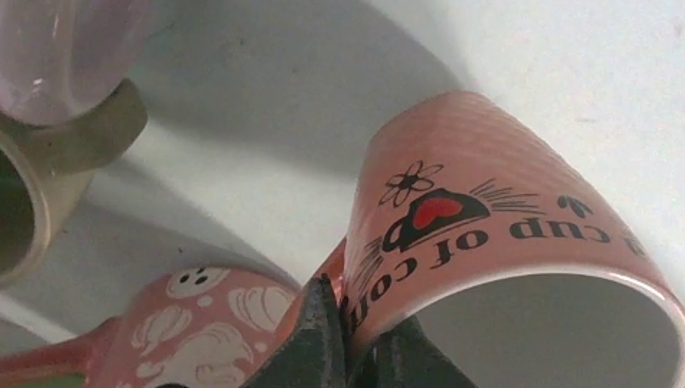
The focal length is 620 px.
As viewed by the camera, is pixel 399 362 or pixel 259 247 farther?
pixel 259 247

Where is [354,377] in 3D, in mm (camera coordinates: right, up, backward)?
(2, -27, -89)

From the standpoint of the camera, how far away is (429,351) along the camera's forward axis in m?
0.10

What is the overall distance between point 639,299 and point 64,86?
0.12 meters

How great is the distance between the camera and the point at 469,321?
0.15 m

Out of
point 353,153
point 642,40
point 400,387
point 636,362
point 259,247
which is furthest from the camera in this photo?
point 259,247

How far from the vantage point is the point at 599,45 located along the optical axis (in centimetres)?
18.1

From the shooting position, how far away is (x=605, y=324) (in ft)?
0.44

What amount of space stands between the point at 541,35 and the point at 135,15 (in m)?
0.11

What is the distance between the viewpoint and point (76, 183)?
6.86 inches

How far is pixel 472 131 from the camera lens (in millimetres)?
144

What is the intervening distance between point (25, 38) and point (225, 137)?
0.09m

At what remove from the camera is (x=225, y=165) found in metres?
0.21

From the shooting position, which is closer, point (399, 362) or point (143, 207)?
point (399, 362)

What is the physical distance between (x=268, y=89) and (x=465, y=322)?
0.313 feet

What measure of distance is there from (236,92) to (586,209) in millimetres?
120

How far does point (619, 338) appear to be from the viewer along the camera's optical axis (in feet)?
0.43

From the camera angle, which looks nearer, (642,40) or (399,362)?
(399,362)

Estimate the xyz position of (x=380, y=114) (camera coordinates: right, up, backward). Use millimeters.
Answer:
(12, 25, -198)

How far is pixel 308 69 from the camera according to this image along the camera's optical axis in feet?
0.63

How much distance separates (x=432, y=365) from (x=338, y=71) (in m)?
0.12

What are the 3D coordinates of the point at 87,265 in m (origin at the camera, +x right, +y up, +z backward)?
(-0.097, -0.027, -0.239)

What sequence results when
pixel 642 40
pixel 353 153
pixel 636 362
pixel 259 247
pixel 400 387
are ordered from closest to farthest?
pixel 400 387 → pixel 636 362 → pixel 642 40 → pixel 353 153 → pixel 259 247
